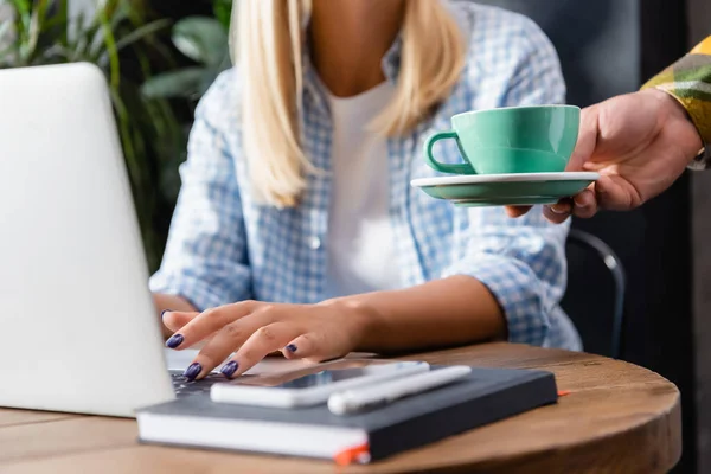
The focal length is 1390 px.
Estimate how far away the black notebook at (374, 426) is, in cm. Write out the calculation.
Edges: (139, 439), (557, 399)
Physical size across the line of sight ~ 27.1 cm
Size in the image = sqrt((557 - 139)**2 + (439 - 399)**2) = 420 px
Depth = focal length * physical size / size in the image = 1390 * 27.1 / 420 = 89.7 cm
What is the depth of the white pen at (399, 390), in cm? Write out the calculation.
Edges: (328, 407), (471, 372)
Physical size across the line of sight ~ 9.8 cm
Size in the image = sqrt((471 - 328)**2 + (407 - 372)**2) = 147 px
Depth = focal length * physical size / size in the image = 1390 * 9.8 / 147 = 92.7 cm
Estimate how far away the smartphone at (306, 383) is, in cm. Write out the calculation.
Edges: (210, 399), (429, 369)
Physical size across the line of sight ~ 14.9 cm
Size in the image = sqrt((429 - 210)**2 + (399 - 369)**2) = 221 px
Depth = focal length * physical size / size in the image = 1390 * 14.9 / 221 = 93.7 cm
